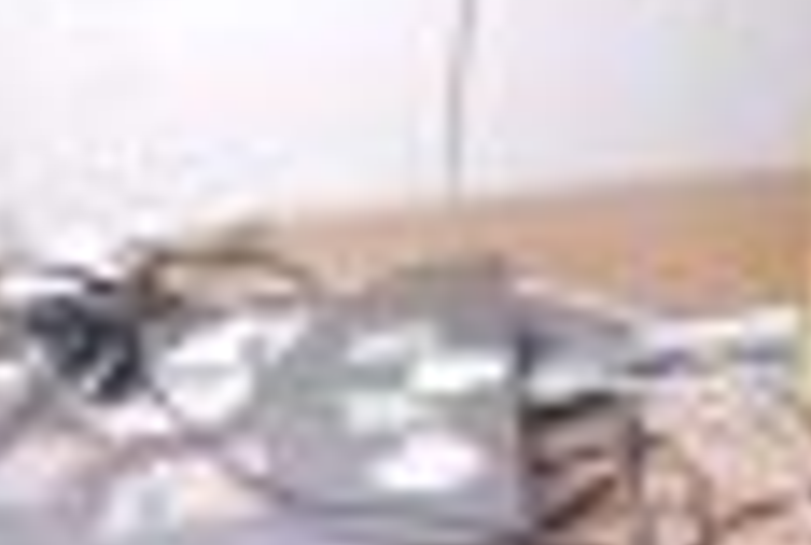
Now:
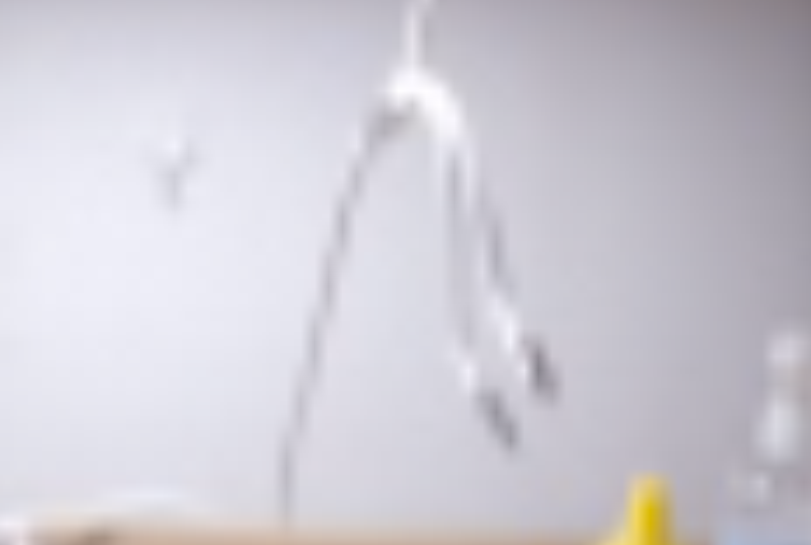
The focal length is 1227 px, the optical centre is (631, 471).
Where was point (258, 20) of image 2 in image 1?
out of view
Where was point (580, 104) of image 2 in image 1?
out of view
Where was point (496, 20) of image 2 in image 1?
out of view
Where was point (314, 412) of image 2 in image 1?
[481, 94]
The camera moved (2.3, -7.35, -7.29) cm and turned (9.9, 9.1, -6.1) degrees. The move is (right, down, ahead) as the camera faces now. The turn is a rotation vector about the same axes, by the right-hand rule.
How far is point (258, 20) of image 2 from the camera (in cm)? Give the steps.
Match in image 1: out of view, so can't triangulate
Estimated depth ~ 67.8 cm
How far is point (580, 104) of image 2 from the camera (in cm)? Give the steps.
Match in image 1: out of view, so can't triangulate
Estimated depth ~ 72.9 cm
